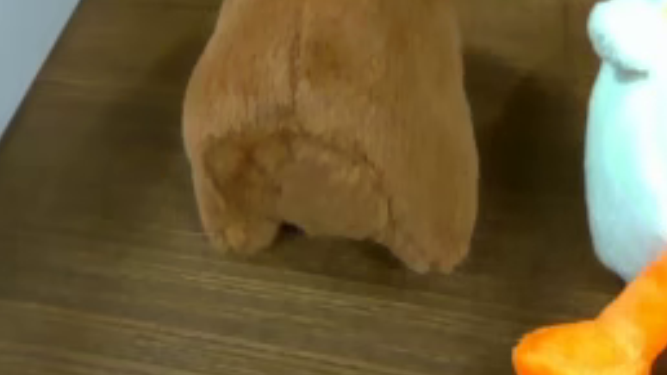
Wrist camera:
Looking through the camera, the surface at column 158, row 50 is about 31 centimetres away.
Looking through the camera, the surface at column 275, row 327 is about 25 centimetres away.
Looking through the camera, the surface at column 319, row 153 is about 21 centimetres away.
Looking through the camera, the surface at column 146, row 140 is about 29 centimetres away.
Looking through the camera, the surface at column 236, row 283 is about 25 centimetres away.
